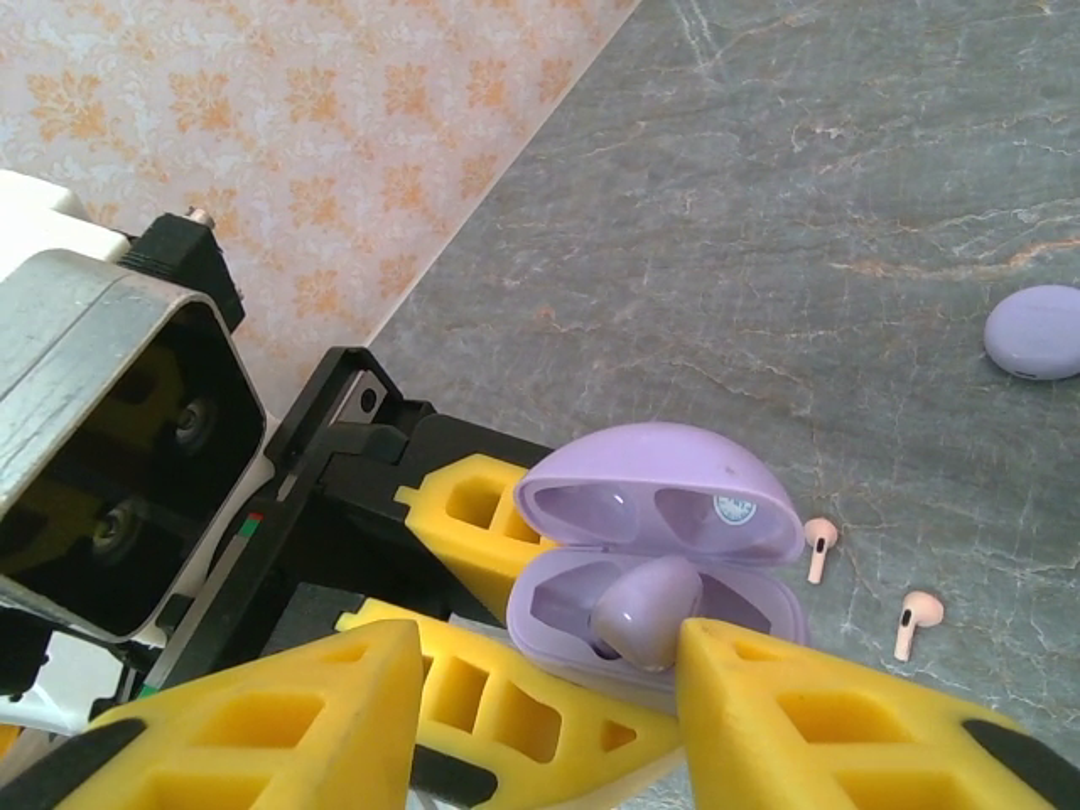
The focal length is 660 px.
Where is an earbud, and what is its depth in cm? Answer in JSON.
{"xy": [645, 608], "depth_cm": 9.9}
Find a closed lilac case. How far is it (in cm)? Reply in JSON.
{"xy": [1035, 329], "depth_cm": 31.6}
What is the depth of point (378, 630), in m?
0.084
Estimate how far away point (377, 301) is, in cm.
72.5
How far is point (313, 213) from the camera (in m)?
0.643
